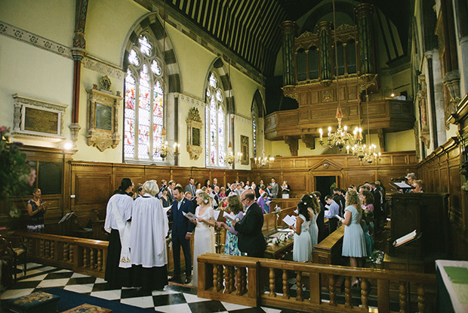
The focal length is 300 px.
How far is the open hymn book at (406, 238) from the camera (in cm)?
313.5
